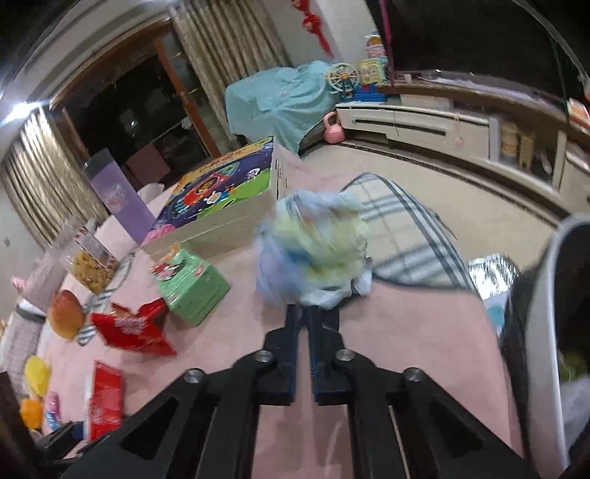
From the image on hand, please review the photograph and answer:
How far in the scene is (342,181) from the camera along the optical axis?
25.4 centimetres

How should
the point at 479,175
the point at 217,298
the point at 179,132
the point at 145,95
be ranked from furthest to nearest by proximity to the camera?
the point at 179,132, the point at 145,95, the point at 479,175, the point at 217,298

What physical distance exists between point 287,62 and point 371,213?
2.767m

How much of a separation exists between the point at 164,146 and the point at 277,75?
2.355 m

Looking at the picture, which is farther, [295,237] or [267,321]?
[267,321]

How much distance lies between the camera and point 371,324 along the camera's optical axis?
0.124m

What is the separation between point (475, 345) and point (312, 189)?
0.231 metres

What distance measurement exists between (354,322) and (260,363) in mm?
73

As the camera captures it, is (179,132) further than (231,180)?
Yes

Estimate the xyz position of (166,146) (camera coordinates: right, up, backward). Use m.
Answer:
(-2.135, 1.718, -2.892)

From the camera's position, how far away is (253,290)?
177 millimetres

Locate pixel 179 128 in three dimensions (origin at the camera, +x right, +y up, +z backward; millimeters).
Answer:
(-1907, 1968, -2829)

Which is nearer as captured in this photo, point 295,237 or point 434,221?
point 295,237

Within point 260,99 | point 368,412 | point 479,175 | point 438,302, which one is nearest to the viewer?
point 368,412

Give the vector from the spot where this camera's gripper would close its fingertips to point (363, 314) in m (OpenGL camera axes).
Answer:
(0.038, -0.001, -0.001)

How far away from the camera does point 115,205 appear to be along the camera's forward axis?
0.955 ft

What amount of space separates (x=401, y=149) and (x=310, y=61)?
4.599ft

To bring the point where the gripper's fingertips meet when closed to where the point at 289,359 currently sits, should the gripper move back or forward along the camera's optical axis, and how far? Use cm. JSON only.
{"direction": "back", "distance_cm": 4.8}

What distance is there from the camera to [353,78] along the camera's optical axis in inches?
50.36

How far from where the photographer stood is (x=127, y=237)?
437 mm

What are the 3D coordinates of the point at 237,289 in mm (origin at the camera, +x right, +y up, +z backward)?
(-52, -30, -184)

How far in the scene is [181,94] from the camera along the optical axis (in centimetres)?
177.2

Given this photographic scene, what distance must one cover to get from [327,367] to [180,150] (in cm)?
394.3

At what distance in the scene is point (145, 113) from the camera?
7.373ft

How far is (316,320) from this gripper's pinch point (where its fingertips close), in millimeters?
25

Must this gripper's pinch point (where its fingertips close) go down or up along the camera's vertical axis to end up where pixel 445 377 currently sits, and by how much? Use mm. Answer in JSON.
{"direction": "down", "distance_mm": 27}

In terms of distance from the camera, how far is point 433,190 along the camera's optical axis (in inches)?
35.91
